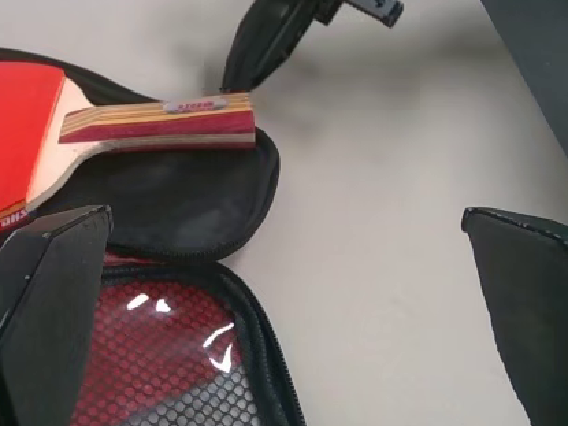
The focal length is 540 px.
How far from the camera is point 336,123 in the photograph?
327 millimetres

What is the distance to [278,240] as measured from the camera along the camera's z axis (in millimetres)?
268

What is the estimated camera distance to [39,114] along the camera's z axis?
0.275 metres

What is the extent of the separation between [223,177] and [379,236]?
8.3cm

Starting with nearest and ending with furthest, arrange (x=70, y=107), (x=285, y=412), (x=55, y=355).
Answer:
(x=55, y=355), (x=285, y=412), (x=70, y=107)

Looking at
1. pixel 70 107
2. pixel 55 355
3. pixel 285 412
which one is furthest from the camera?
pixel 70 107

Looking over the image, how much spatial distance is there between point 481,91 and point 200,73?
7.26 inches

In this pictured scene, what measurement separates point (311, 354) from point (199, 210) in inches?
3.30

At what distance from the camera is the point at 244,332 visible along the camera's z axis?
8.84 inches

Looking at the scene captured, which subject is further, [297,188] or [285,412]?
[297,188]

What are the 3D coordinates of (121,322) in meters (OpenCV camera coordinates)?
(-0.068, 0.046, 0.223)

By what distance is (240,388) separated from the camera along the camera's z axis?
21.3 cm

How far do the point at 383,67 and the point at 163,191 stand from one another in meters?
0.185

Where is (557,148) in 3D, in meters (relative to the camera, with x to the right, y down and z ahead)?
(0.158, -0.038, 0.320)

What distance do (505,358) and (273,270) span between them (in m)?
0.169

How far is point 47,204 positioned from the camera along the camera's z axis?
0.808 feet

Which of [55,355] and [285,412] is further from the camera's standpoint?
[285,412]

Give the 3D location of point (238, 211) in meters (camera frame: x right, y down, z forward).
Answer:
(-0.022, -0.001, 0.259)

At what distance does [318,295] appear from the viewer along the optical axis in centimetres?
24.9

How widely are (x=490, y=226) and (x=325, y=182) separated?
0.199 m

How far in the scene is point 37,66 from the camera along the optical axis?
0.992ft

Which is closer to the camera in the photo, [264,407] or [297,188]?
[264,407]

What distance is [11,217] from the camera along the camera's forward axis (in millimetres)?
232
